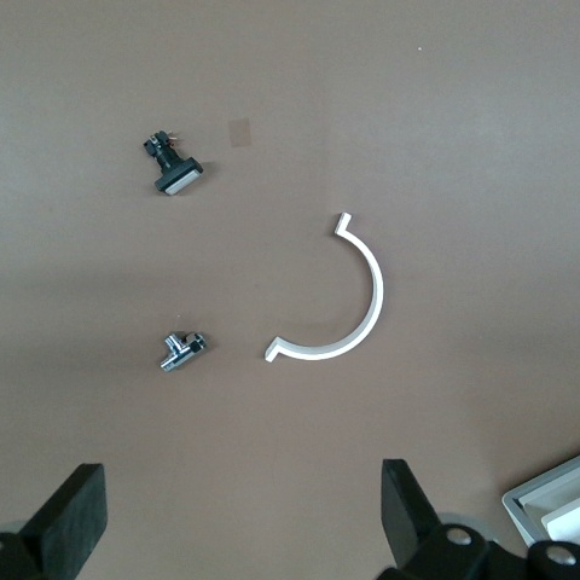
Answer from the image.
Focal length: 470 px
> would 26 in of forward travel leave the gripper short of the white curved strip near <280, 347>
no
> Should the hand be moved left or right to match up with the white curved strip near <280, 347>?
right
